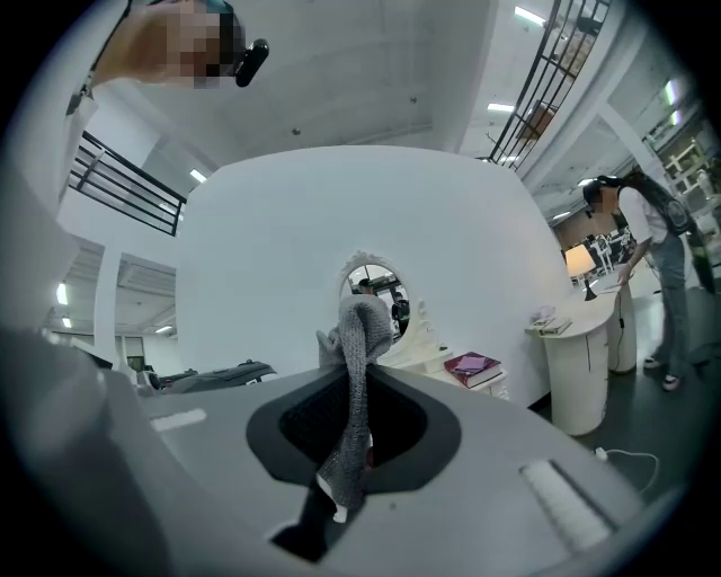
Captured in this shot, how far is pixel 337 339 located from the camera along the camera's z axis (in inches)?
4.20

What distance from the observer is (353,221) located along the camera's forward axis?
124.2cm

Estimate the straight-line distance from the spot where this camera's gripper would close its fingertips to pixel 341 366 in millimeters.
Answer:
9

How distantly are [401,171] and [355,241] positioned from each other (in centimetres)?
77.0

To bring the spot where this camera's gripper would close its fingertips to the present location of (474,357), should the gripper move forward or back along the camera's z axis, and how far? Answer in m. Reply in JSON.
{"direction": "forward", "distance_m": 0.600}

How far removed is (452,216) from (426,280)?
0.550m

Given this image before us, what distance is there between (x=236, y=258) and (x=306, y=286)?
32.21 inches

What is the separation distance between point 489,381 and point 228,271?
2024 mm

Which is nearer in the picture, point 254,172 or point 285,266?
point 285,266

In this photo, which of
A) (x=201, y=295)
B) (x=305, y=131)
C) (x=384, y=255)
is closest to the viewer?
(x=384, y=255)

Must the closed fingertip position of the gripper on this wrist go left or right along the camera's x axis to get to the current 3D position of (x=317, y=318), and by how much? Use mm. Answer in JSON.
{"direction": "left", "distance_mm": 284}

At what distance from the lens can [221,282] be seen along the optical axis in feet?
4.440

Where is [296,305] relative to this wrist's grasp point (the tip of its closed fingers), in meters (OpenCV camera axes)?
(-0.444, 0.116, 1.079)

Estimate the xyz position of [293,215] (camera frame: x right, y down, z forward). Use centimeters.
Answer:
(-55.7, -57.1, 134.0)

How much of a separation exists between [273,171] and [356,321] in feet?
6.803

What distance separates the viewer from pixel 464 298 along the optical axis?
3.342 ft

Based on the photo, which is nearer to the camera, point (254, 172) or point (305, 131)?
point (254, 172)

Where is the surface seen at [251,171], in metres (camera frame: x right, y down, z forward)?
(-1.257, -1.303, 1.588)

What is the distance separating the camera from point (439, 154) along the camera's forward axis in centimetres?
128.5

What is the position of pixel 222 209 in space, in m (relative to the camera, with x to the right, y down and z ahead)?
(-1.565, -0.846, 1.547)

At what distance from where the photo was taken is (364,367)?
95 mm

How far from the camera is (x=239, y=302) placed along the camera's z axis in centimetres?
127.6

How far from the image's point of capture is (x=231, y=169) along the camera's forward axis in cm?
169.1

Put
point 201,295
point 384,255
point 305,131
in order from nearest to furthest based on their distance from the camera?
point 384,255 < point 201,295 < point 305,131

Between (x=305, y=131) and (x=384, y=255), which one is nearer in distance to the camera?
(x=384, y=255)

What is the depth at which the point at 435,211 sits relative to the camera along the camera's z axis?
46.03 inches

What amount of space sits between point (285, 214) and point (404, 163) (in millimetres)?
1148
